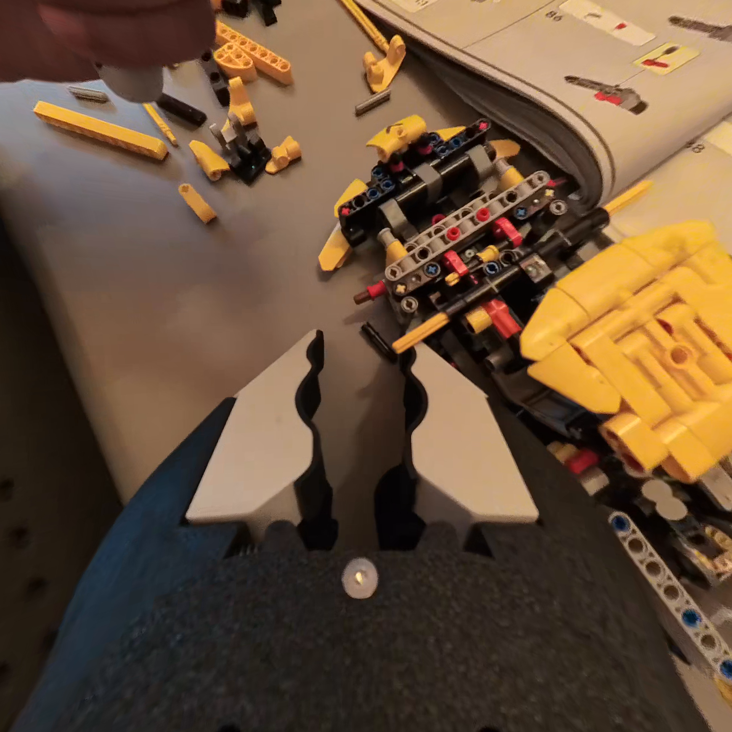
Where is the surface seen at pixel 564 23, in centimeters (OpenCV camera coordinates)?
(11.1, -19.1, 17.1)

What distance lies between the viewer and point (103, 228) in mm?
175

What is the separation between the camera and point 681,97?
0.146 m

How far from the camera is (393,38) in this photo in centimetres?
17.6

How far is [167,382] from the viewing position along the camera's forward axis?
15.8 centimetres

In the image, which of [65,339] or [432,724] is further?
[65,339]

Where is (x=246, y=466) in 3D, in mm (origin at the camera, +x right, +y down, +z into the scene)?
(-28, 24, 72)

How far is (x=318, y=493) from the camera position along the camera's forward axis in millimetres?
78

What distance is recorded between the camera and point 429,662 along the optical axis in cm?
4.1

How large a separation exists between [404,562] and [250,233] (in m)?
0.175

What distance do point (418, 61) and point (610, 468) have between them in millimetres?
241

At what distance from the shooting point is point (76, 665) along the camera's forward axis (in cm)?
4.4

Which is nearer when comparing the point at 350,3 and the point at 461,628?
the point at 461,628

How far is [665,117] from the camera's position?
14.3 centimetres

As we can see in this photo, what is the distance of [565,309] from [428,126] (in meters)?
0.153

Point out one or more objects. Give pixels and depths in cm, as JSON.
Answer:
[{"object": "large yellow panel block", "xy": [641, 348], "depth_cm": 8.6}, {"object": "long yellow beam", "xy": [99, 130], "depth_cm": 17.7}, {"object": "partly built lego car", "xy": [495, 277], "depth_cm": 11.7}]

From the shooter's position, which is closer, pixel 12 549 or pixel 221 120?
pixel 12 549

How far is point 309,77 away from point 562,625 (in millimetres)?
265
